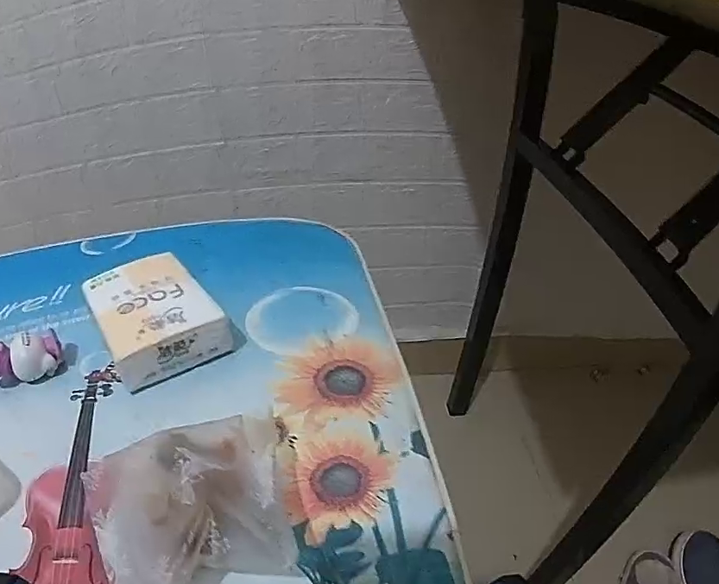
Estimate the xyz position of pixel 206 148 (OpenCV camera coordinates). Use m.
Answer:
(-0.197, -0.203, 0.686)

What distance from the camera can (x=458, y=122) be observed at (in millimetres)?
721

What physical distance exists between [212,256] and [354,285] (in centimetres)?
7.9

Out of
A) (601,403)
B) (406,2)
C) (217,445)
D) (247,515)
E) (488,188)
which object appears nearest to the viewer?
(247,515)

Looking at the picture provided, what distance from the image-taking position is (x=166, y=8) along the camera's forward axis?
0.562 m

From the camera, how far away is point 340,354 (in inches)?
8.54

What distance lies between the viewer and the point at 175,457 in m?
0.166

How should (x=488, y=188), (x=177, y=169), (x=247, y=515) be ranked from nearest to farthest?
(x=247, y=515) → (x=177, y=169) → (x=488, y=188)

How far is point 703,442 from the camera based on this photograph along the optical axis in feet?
3.070

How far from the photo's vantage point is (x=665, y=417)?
369 mm

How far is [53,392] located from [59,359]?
15 millimetres

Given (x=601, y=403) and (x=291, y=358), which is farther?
(x=601, y=403)

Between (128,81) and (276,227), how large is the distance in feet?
1.494

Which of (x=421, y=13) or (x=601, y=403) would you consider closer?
(x=421, y=13)

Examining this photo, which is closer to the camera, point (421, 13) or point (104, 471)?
point (104, 471)

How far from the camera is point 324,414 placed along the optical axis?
0.189 metres

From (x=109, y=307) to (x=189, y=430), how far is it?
0.219ft

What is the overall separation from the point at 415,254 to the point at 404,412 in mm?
663

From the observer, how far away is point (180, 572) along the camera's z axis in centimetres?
13.1

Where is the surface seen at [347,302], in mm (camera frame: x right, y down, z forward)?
(-6, 5, 248)

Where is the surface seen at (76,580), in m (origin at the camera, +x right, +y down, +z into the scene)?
(-0.084, 0.084, 0.124)

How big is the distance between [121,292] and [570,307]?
90.5 cm

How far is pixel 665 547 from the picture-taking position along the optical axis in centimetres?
73.3
